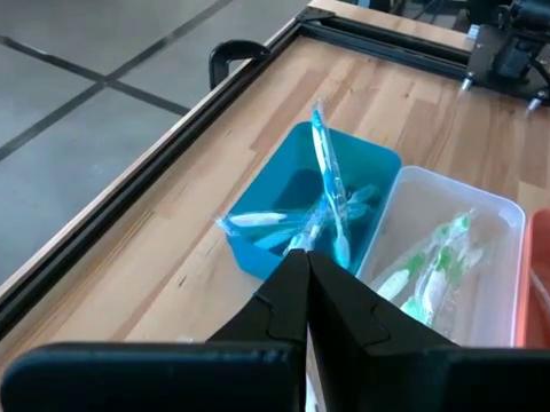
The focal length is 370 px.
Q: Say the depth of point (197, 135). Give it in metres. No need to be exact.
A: approximately 0.50 m
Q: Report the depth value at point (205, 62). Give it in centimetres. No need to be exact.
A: approximately 218 cm
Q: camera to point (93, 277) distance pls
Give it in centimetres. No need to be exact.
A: approximately 36 cm
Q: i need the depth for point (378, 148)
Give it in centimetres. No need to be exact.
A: approximately 41 cm
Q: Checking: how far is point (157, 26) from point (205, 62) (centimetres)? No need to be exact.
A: approximately 55 cm
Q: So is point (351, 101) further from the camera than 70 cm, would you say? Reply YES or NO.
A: NO
